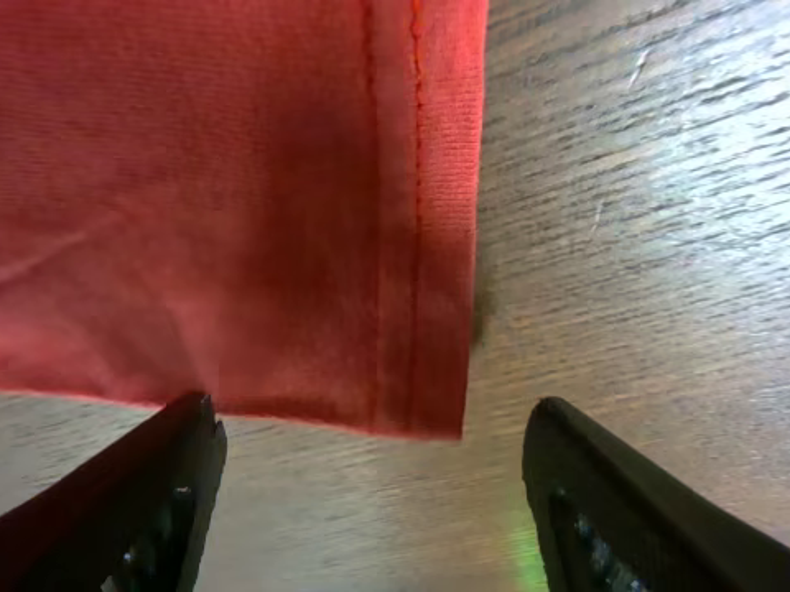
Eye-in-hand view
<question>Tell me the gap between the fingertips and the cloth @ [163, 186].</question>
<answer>roughly 6.3 cm</answer>
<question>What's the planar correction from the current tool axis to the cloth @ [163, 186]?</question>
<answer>left 3.4 cm / up 5.1 cm</answer>
